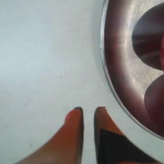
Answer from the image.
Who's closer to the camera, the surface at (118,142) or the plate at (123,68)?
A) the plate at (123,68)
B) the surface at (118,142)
B
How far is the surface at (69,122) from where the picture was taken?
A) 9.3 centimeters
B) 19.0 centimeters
A
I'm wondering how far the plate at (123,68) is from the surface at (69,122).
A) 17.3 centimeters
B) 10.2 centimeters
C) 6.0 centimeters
B
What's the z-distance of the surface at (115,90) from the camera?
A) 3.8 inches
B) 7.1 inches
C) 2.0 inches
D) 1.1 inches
B
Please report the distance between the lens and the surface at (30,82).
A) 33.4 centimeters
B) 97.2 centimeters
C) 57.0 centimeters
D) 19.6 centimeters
D
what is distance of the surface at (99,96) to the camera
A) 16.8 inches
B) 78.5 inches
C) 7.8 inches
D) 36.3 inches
C
